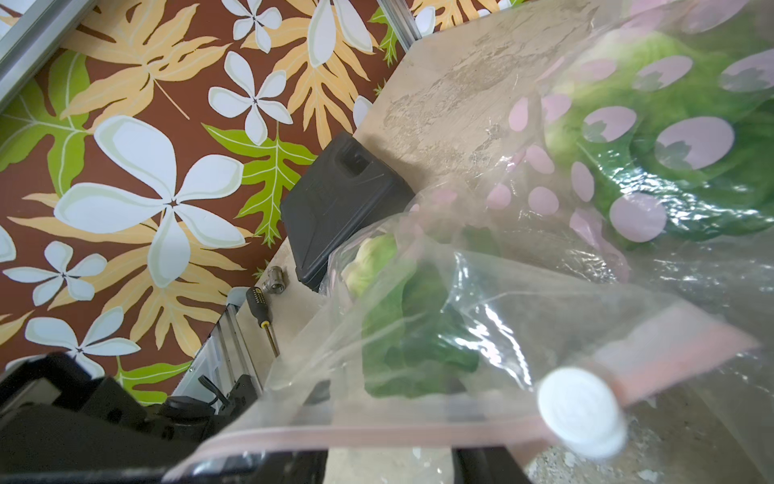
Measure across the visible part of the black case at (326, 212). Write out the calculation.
Real span ≈ 18.1 cm
Endpoints: (290, 246), (382, 161)
Span in the image = √((382 - 290)² + (246 - 161)²) = 125 px
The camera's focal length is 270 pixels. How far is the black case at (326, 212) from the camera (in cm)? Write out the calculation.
Depth = focal length · real span / span in the image = 270 · 18.1 / 125 = 39.1 cm
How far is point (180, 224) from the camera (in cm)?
50.2
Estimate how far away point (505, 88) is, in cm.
38.1
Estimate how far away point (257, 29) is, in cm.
49.2
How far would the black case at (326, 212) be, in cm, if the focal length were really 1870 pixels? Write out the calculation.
Depth = focal length · real span / span in the image = 1870 · 18.1 / 125 = 270.8 cm
